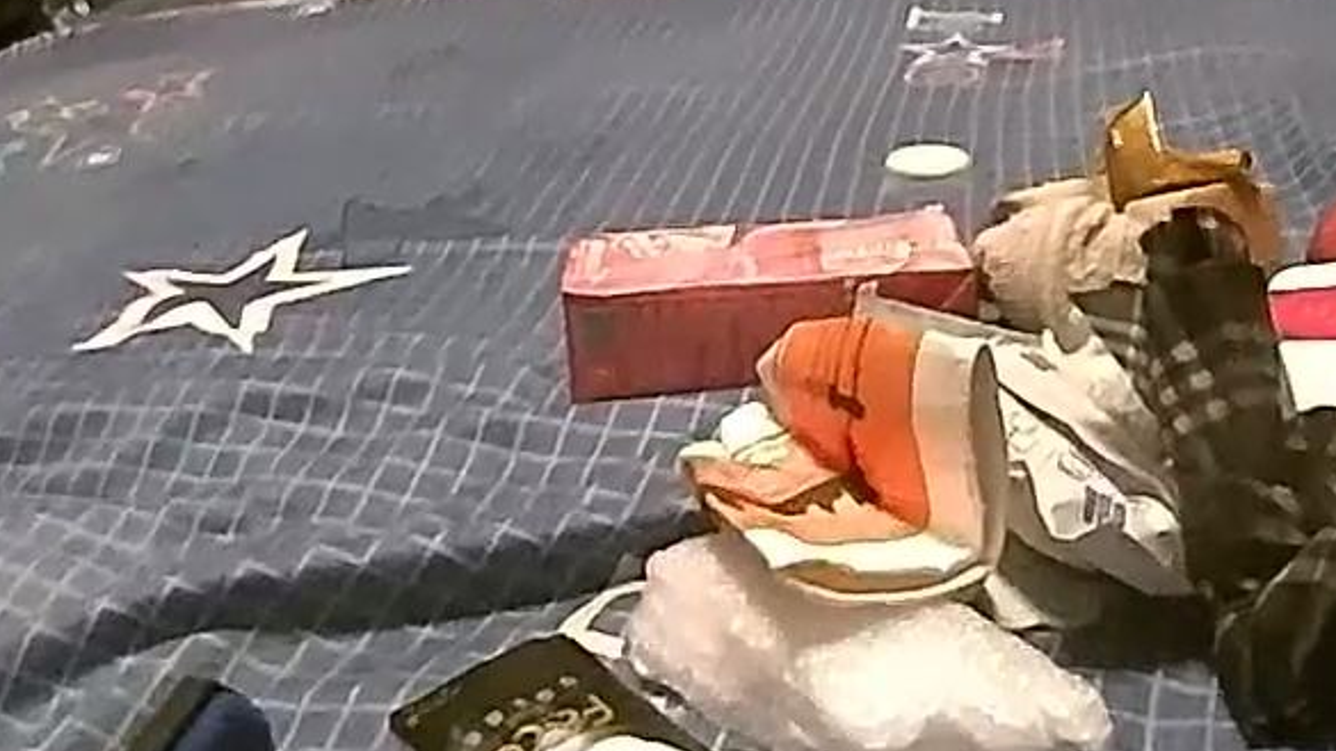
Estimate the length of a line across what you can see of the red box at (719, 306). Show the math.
Real size ~ 13.2 cm
Endpoints: (562, 320), (976, 285)
Size in pixels = sqrt((976 - 562)**2 + (320 - 285)**2) = 415 px
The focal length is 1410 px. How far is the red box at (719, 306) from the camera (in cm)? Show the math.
Depth = focal length * real size / size in pixels = 1410 * 13.2 / 415 = 44.8 cm
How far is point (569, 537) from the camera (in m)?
0.36
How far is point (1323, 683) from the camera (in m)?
0.27
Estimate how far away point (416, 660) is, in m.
0.33
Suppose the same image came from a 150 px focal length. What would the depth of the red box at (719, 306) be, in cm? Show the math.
Depth = focal length * real size / size in pixels = 150 * 13.2 / 415 = 4.8 cm
